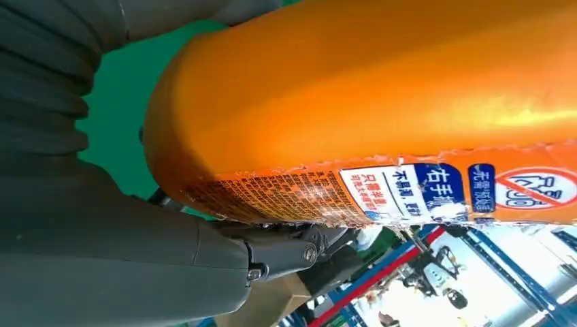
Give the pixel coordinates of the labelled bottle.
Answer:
(381,102)

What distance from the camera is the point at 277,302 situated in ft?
2.254
